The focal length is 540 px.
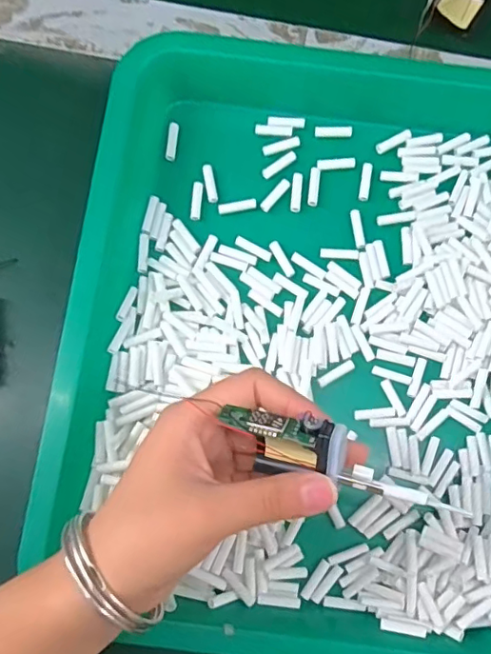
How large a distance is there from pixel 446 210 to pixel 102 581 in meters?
0.271

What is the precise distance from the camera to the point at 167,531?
0.636ft

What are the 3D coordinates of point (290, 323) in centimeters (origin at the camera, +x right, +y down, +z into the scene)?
(2.6, -0.1, 31.0)

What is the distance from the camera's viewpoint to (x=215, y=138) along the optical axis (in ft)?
1.140

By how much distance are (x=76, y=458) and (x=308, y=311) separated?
149 millimetres

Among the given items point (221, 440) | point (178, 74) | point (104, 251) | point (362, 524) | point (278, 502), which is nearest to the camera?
point (278, 502)

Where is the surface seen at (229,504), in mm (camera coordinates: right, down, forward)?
(-6, 66, 196)

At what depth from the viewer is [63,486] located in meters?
0.273

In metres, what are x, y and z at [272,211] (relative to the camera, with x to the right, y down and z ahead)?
(0.017, -0.067, 0.335)

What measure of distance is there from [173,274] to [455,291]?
0.162 meters

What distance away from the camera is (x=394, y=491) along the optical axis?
0.207 metres

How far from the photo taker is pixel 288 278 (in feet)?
1.054

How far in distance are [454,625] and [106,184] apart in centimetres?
29.8

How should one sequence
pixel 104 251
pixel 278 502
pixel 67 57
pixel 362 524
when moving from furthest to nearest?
pixel 67 57
pixel 104 251
pixel 362 524
pixel 278 502

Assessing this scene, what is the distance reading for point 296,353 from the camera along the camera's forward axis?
1.000 ft

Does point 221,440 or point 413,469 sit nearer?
point 221,440

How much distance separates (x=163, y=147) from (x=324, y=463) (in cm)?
23.0

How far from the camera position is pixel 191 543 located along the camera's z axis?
7.68 inches

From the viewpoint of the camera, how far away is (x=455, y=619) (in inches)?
9.88

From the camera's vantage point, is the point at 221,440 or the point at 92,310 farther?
the point at 92,310

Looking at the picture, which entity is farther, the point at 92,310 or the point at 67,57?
the point at 67,57

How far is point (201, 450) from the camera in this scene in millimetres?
218

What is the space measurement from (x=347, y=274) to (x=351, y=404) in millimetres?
76
